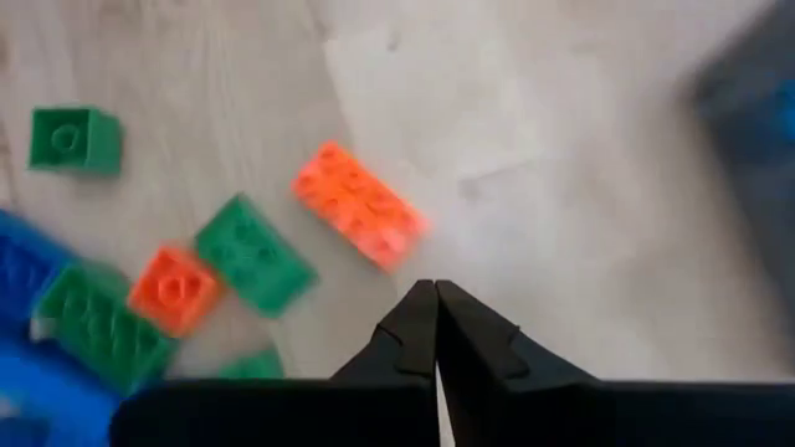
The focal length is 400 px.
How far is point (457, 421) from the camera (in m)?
0.079
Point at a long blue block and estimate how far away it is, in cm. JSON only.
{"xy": [34, 258], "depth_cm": 20.1}
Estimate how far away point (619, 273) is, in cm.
20.6
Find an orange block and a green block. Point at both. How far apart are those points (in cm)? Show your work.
Orange block: at (336, 186), depth ≈ 19.7 cm
Green block: at (241, 246), depth ≈ 19.6 cm
Difference across the image ≈ 5.4 cm
Depth difference = 19.7 − 19.6 = 0.1 cm
Total distance = √(difference across the image² + depth difference²) = √(5.4² + 0.1²) = 5.4 cm
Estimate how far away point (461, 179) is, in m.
0.214
